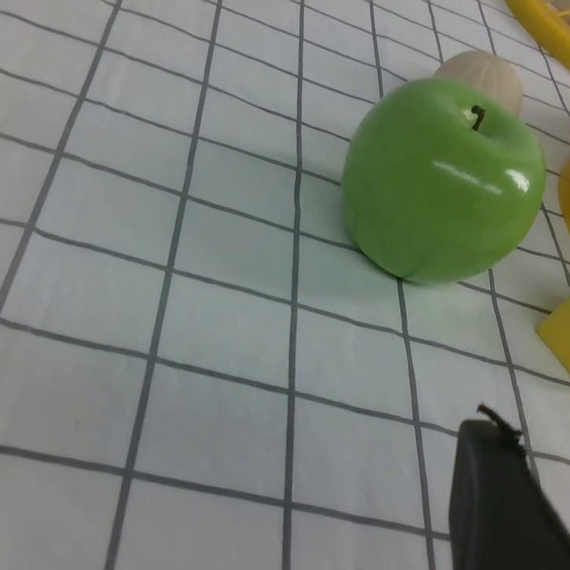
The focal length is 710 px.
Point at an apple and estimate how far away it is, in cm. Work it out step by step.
Position in the image: (445, 165)
Edge pixels: (383, 268), (493, 102)
Apparent size = sqrt((493 - 383)^2 + (268 - 102)^2) = 199 px
True size: about 7.8 cm
Depth = focal length * true size / apparent size = 710 * 7.8 / 199 = 27.8 cm
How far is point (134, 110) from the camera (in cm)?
30.6
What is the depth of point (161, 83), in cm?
32.5
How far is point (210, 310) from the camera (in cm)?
24.9
